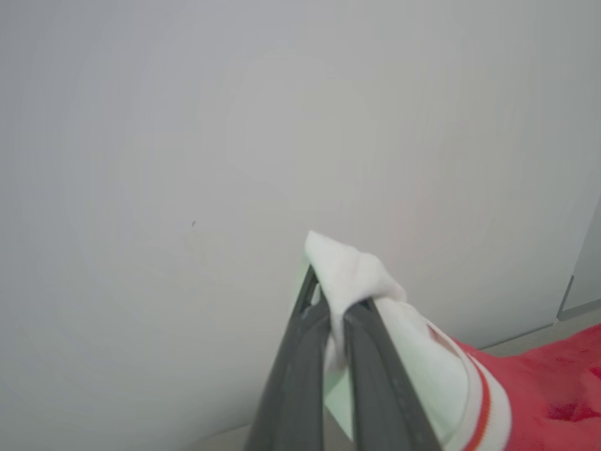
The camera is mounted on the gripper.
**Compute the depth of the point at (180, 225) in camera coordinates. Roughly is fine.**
18 in

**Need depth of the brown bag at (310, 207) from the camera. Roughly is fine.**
not in view

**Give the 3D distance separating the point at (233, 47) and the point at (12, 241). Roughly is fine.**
14 in

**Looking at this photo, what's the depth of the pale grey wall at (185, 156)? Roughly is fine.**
16 in

